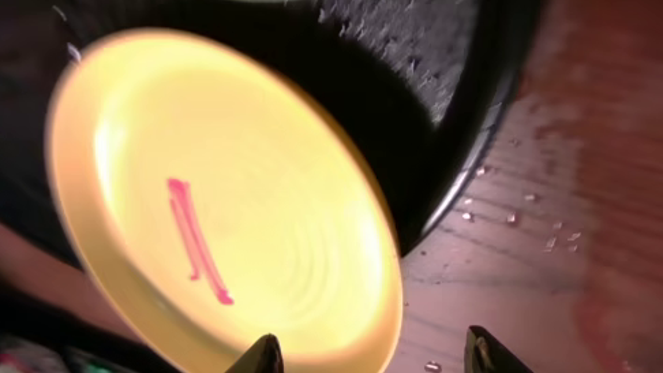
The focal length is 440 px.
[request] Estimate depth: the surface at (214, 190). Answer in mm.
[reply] 210
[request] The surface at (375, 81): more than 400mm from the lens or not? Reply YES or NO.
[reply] NO.
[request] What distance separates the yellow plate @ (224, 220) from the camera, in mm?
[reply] 218
